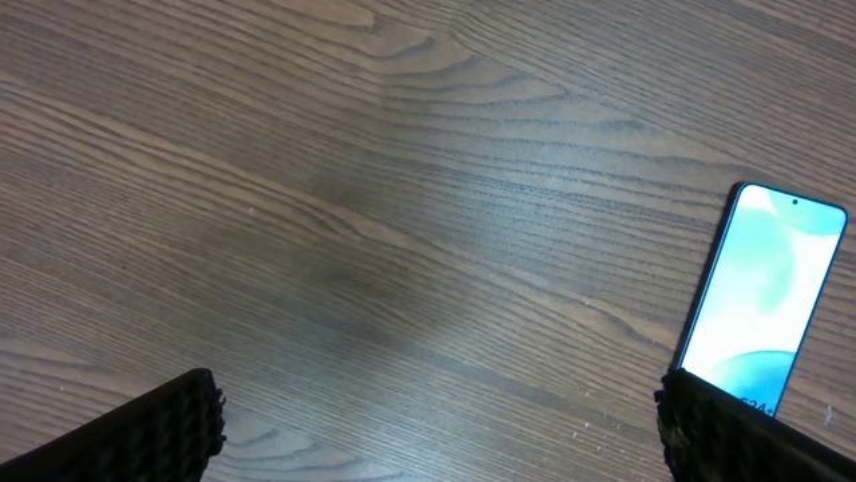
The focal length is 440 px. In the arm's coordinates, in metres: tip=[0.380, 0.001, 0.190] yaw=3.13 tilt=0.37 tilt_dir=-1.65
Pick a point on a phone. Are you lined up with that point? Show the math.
Phone: pixel (780, 233)
Where the gripper would land: (419, 267)
Gap right in the image ≈ 0.236 m
Gap up in the image ≈ 0.026 m
Image right, in the arm's axes = (cos(yaw), sin(yaw)) = (cos(3.13), sin(3.13)) = (-1.000, 0.012)
Image up, in the arm's axes = (-sin(yaw), cos(yaw)) = (-0.012, -1.000)
Move = gap right · image right + gap up · image up = 0.236 · (-1.000, 0.012) + 0.026 · (-0.012, -1.000) = (-0.236, -0.023) m
Target = tip + move = (0.380, 0.001) + (-0.236, -0.023) = (0.144, -0.022) m
Distance to move = √((-0.236)² + (-0.023)²) = 0.237 m
Lined up (within 0.02 m)? 0.237 ≥ 0.02, so no
